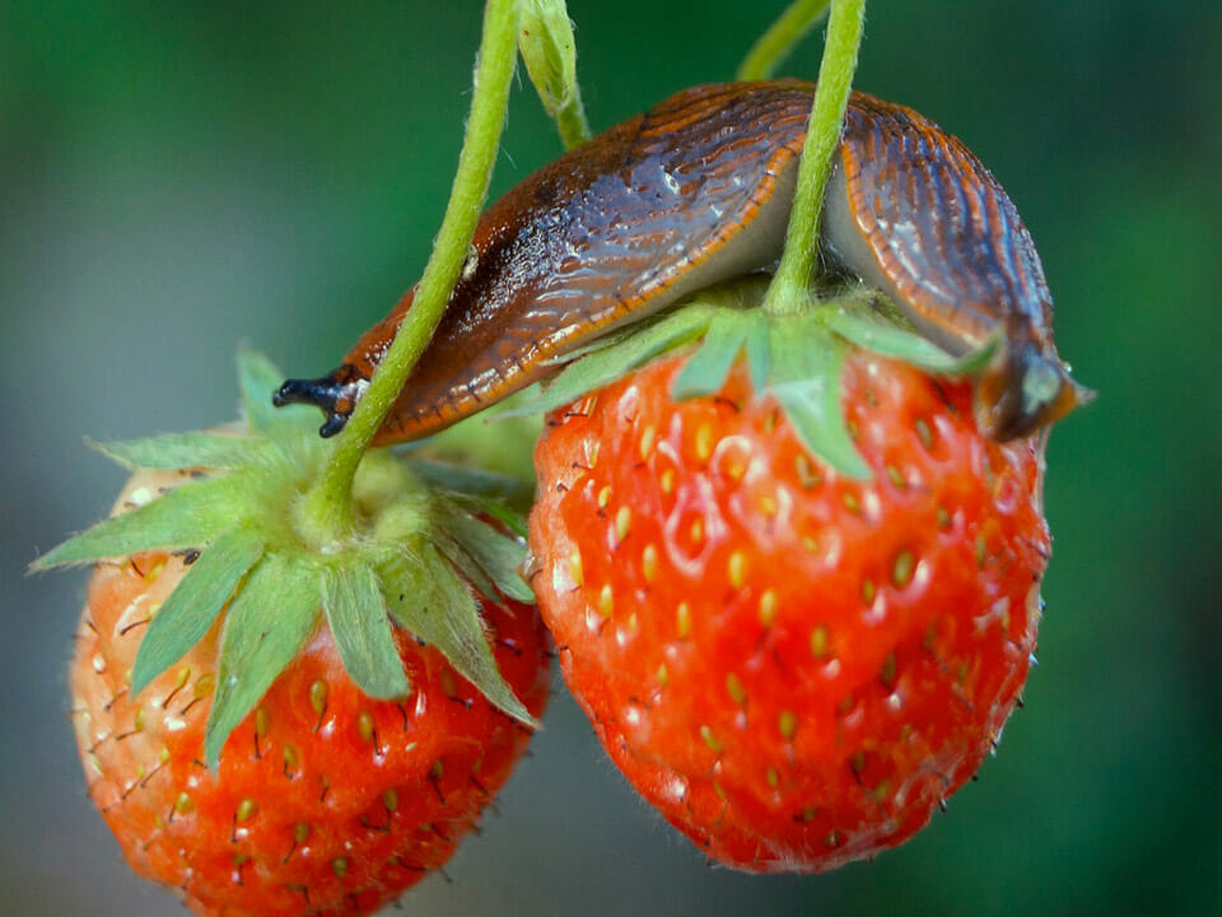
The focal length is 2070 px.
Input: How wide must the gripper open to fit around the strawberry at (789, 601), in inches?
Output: 1 in
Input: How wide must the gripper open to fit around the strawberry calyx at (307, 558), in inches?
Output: 1 in
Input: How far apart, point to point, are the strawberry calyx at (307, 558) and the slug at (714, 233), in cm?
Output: 3 cm
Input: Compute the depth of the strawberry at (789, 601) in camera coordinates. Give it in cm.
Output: 10 cm
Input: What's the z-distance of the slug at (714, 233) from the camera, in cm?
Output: 11 cm
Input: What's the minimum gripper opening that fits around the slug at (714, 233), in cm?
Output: 1 cm
